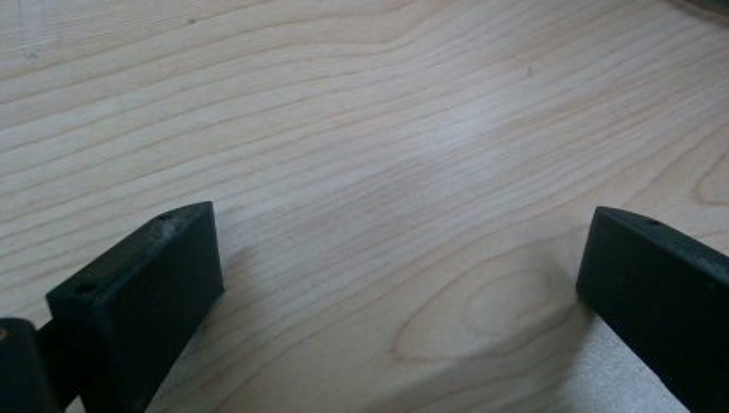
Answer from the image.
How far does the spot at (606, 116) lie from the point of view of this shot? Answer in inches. 4.7 in
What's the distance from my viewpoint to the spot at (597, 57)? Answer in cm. 13.1 cm
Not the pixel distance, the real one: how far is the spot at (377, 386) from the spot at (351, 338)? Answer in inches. 0.5 in
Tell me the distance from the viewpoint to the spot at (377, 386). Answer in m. 0.087 m
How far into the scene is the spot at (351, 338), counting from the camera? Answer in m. 0.091 m
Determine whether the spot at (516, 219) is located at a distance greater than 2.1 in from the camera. yes
